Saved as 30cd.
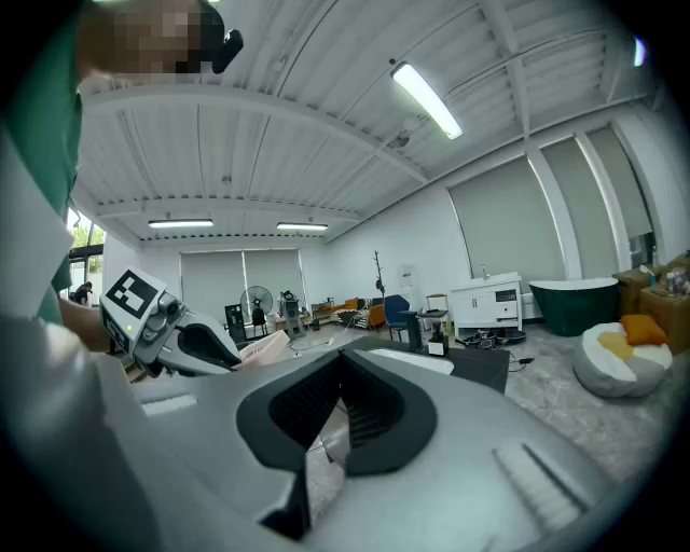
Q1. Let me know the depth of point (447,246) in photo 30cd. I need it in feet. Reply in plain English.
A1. 8.7 ft.

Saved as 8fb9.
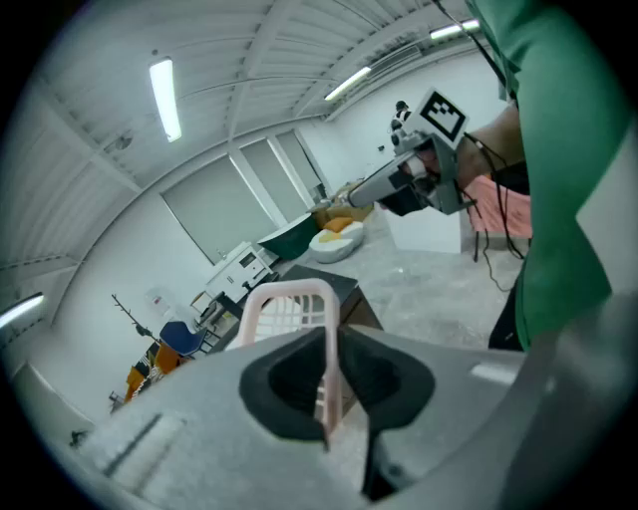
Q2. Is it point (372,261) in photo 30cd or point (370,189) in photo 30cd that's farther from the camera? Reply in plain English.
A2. Point (372,261) in photo 30cd.

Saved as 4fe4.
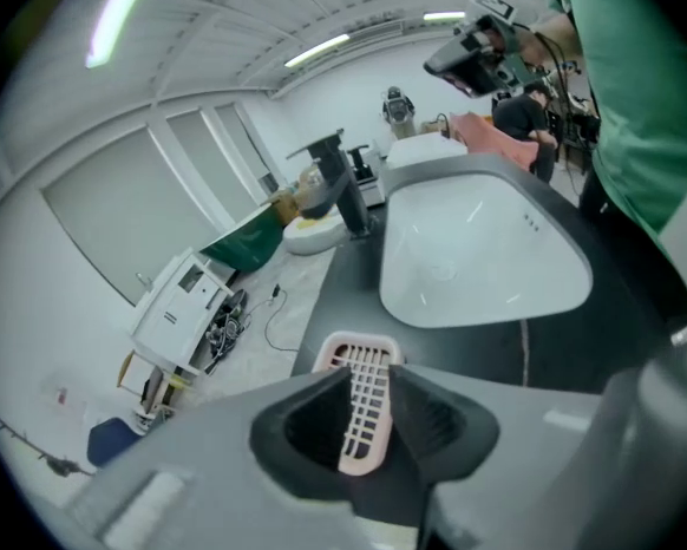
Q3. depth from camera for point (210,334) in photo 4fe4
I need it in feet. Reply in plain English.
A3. It's 4.8 ft away.

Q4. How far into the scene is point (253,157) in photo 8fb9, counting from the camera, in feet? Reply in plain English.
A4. That's 9.2 ft.

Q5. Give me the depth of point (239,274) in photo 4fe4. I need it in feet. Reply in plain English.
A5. Estimated at 8.2 ft.

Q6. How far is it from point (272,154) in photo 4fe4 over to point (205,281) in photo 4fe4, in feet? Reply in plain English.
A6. 9.8 ft or so.

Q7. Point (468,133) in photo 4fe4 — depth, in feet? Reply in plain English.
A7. It's 3.4 ft away.

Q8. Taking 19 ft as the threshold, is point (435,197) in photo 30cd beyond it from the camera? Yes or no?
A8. no

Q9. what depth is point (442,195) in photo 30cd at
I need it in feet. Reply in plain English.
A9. I'd say 8.5 ft.

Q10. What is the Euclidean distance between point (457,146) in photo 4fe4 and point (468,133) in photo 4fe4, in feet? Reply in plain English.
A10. Somewhere around 0.8 ft.

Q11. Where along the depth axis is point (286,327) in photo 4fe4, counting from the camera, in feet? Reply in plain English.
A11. 4.5 ft or so.

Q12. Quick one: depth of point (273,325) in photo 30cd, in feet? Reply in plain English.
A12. Depth: 13.8 ft.

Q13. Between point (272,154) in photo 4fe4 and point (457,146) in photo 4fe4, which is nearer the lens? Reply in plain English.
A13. Point (457,146) in photo 4fe4 is closest.

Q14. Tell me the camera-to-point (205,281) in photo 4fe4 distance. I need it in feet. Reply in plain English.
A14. Looks like 5.5 ft.

